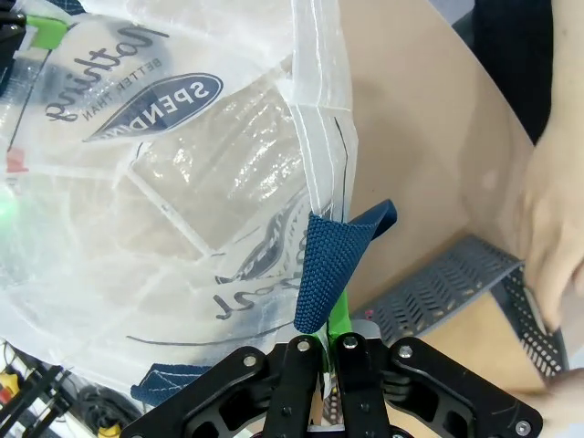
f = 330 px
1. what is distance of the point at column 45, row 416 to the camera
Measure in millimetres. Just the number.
506
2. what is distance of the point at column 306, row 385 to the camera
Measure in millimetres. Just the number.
88
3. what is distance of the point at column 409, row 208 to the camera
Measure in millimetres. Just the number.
374
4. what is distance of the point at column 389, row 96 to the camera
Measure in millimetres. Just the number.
349
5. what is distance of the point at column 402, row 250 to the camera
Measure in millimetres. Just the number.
384
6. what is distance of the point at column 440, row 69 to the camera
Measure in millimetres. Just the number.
338
